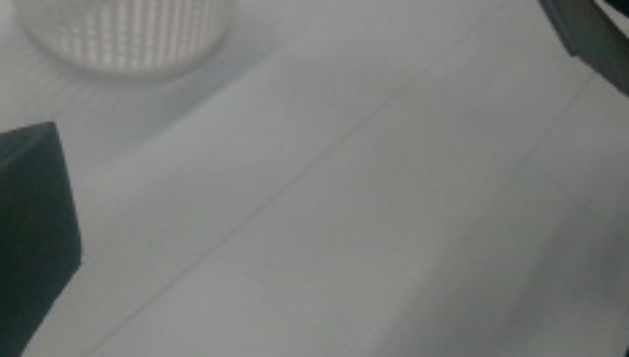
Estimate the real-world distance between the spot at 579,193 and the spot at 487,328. I'd say 13.6 cm.
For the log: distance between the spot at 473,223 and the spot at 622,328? Just about 10.5 cm.
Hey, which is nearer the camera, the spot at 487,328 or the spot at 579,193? It looks like the spot at 487,328 is nearer.
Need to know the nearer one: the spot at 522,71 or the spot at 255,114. The spot at 255,114 is the nearer one.
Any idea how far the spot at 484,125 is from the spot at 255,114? About 15.9 cm apart.
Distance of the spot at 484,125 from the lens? Depth: 39.5 cm.
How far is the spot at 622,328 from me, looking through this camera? About 33.2 cm.
